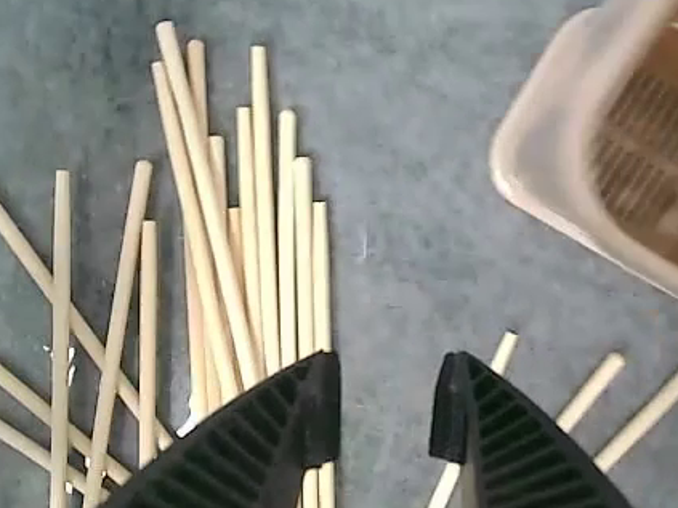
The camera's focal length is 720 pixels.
Operator: How much distance separates the camera from the point at (569, 495), in m?
Robot: 0.093 m
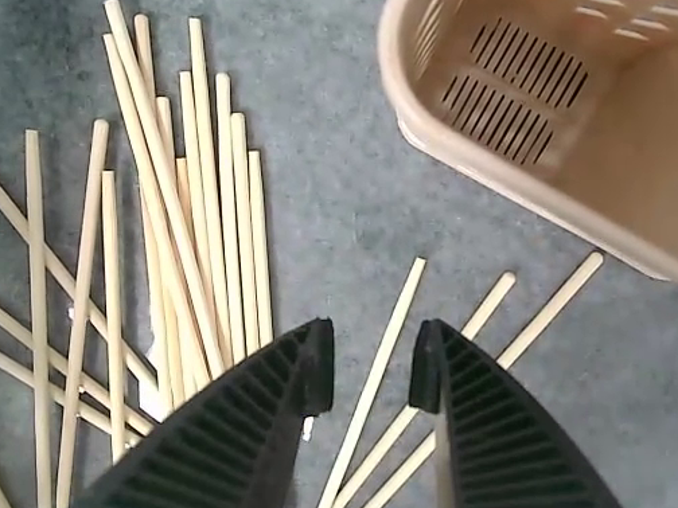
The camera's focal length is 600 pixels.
Operator: How much distance separates the camera from the point at (166, 317), in m?
Robot: 0.268 m
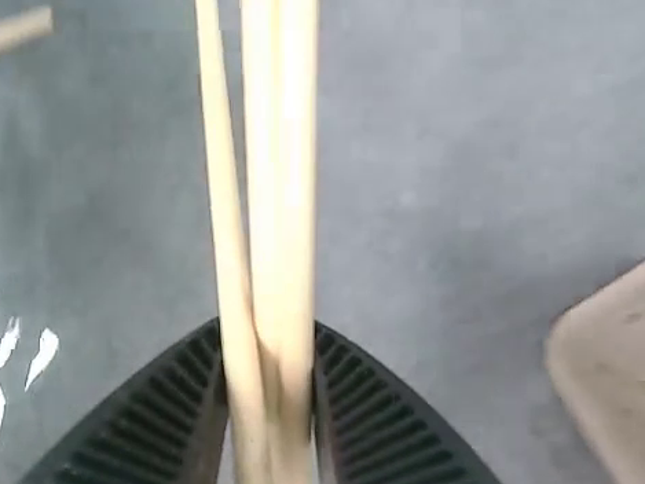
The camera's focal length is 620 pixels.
Operator: How much distance separates the camera from the point at (387, 158), in m?
Robot: 0.241 m
